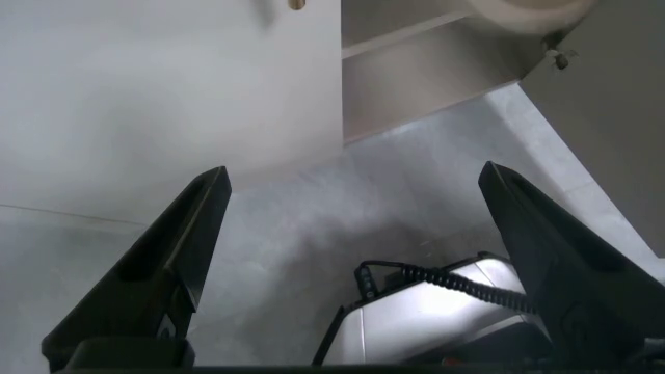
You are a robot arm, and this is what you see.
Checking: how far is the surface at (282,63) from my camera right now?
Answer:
The camera is 29.7 cm from the surface at (282,63).
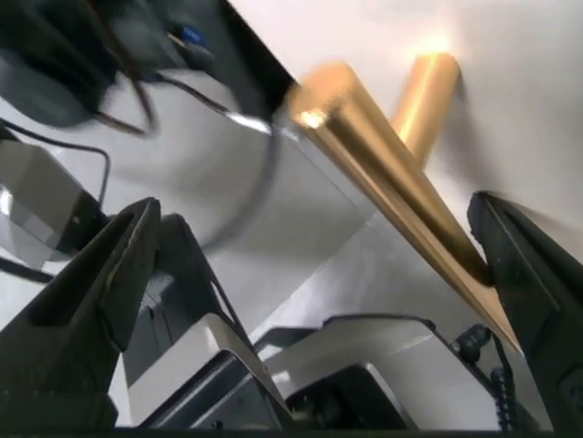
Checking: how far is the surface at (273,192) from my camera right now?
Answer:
The camera is 74.1 cm from the surface at (273,192).
